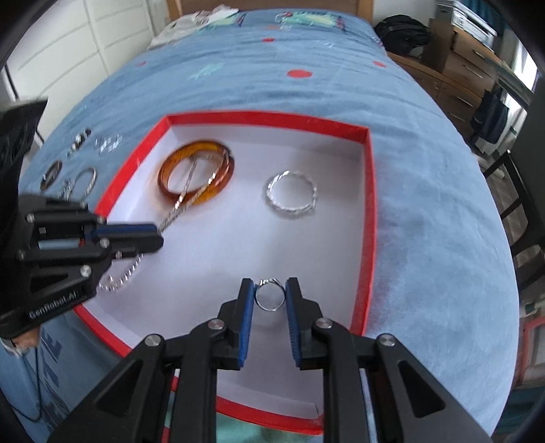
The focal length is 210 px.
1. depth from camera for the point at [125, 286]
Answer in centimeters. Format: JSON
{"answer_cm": 13.5}
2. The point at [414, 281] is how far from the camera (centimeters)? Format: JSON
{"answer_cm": 11.5}
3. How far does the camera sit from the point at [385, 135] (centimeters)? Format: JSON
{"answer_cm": 18.6}
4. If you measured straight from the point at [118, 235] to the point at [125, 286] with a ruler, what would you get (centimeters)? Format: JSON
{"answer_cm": 4.9}
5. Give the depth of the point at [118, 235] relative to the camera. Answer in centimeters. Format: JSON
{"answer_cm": 11.4}
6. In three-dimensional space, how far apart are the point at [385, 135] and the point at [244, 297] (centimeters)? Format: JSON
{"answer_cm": 21.3}
